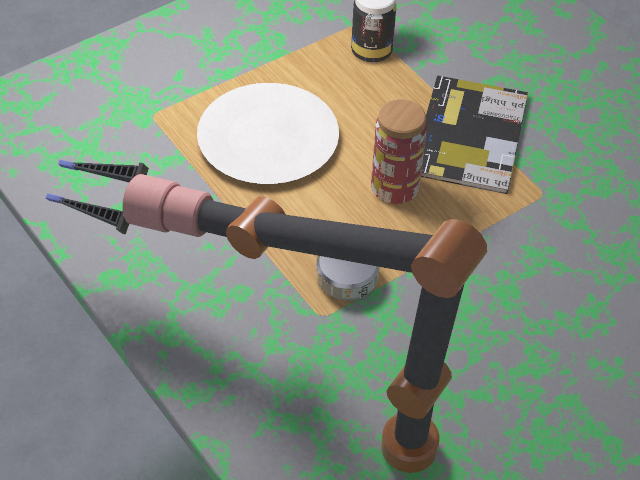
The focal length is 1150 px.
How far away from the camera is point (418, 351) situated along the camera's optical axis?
1.207 metres

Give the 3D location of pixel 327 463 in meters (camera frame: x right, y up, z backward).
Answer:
(0.009, -0.269, -1.386)

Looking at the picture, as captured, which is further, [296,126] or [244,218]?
[296,126]

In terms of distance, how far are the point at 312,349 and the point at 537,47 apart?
2.288 feet

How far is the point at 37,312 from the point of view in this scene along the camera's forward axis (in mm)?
2410

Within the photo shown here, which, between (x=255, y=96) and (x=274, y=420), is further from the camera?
(x=255, y=96)

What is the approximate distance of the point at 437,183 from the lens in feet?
5.509

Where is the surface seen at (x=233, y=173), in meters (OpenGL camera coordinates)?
(-0.125, 0.096, -1.663)

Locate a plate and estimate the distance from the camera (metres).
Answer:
(268, 133), 1.731 metres

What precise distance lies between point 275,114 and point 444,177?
0.280 metres

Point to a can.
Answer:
[345, 278]

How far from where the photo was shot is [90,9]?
119.47 inches

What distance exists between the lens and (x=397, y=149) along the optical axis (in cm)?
155.9

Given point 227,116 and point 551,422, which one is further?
point 227,116

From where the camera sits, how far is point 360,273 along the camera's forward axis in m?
1.526

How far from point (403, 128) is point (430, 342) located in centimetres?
43.7

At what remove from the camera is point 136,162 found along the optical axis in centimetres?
169.4

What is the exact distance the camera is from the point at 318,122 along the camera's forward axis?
1739 millimetres

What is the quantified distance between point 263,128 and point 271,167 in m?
0.082
